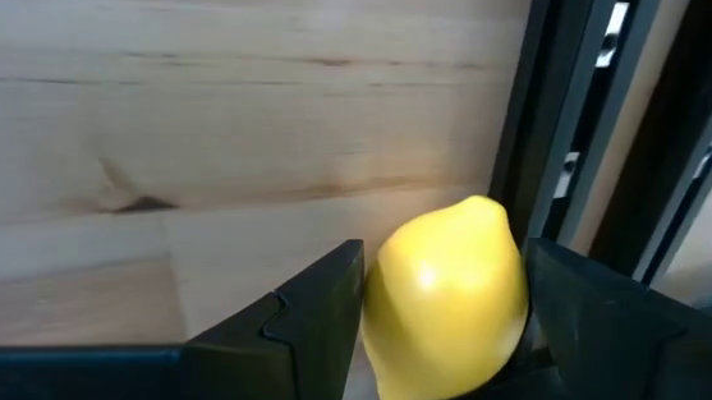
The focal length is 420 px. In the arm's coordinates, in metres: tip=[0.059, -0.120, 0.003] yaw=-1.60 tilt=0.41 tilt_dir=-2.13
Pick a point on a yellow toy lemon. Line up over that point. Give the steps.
Yellow toy lemon: at (446, 283)
Where the gripper would land: (453, 252)
Error right in the picture ≈ -0.006 m
Error up in the picture ≈ -0.001 m
Picture right, in the arm's axes = (cos(yaw), sin(yaw)) = (cos(-1.60), sin(-1.60)) = (-0.029, -1.000)
Picture up, in the arm's axes = (-sin(yaw), cos(yaw)) = (1.000, -0.029)
Move = error right * picture right + error up * picture up = -0.006 * (-0.029, -1.000) + (-0.001) * (1.000, -0.029) = (-0.001, 0.006) m
Goal = tip + move = (0.059, -0.120) + (-0.001, 0.006) = (0.058, -0.114) m
Length of the move = sqrt((-0.001)^2 + 0.006^2) = 0.006 m
Already lined up (within 0.02 m)? 0.006 < 0.02, so yes
